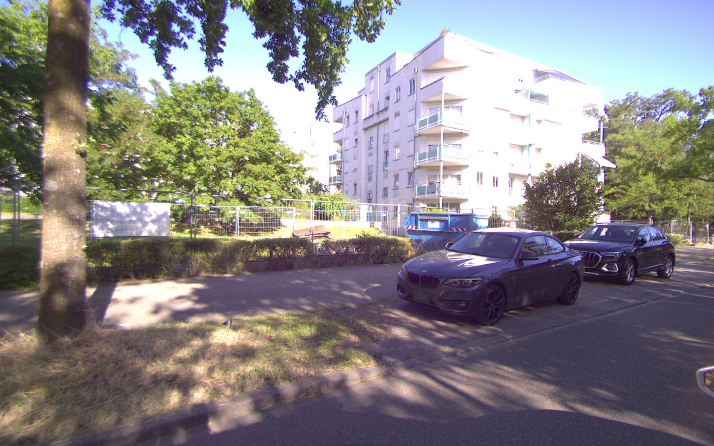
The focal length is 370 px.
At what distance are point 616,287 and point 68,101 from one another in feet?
35.7

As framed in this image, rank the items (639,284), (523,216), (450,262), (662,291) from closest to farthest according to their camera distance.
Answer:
(450,262), (662,291), (639,284), (523,216)

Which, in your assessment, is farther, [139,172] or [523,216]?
[523,216]

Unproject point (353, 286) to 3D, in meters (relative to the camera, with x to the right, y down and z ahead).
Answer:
(-0.13, 1.29, 8.08)

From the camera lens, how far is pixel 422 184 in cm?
3111

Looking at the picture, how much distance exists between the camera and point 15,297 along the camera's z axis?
6.16 meters

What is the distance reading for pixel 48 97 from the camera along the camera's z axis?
3.52 meters

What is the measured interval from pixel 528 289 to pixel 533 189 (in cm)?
1787

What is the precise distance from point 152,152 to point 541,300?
23283mm

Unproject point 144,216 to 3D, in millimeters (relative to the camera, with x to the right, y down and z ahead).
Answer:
(-11430, -462, 19448)

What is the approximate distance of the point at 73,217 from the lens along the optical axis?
145 inches

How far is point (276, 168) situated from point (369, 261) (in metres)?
17.1

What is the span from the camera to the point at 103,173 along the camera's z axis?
23045 millimetres

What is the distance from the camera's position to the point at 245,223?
30169 millimetres

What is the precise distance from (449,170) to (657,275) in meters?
21.7

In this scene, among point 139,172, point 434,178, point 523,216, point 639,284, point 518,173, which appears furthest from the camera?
point 518,173

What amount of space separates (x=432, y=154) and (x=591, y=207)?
1248cm

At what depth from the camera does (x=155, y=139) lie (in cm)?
2351

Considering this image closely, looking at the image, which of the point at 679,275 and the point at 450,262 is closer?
the point at 450,262

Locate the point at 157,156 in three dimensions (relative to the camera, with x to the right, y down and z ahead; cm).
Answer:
(-1271, -421, 2308)

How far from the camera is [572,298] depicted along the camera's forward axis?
298 inches

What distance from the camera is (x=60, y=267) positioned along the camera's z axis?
3547 mm
